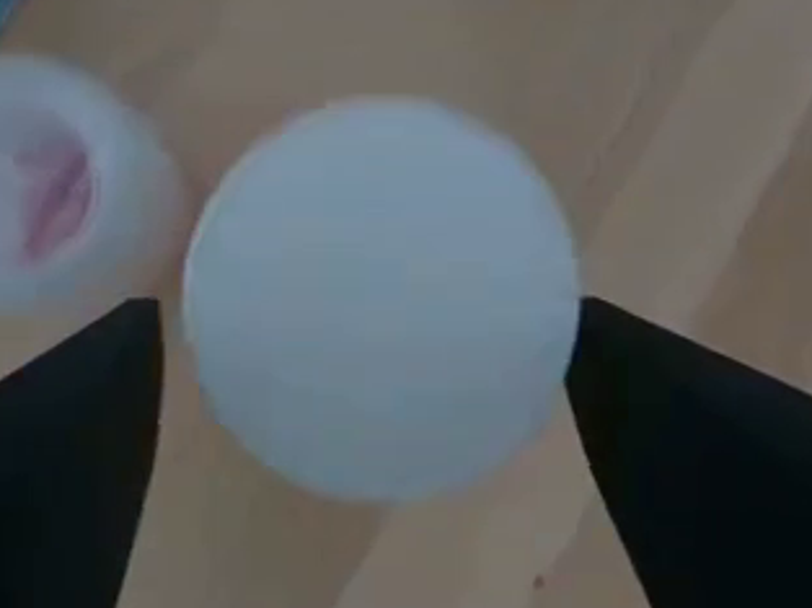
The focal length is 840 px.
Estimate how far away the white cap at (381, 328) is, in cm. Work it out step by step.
Physical size ≈ 4.3 cm
Edges: (381, 99), (381, 500)
Apparent size = 500 - 99 = 401 px
Depth = focal length * physical size / apparent size = 840 * 4.3 / 401 = 9.0 cm
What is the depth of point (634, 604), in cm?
29.0
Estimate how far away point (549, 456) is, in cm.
29.4
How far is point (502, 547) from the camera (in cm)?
29.1
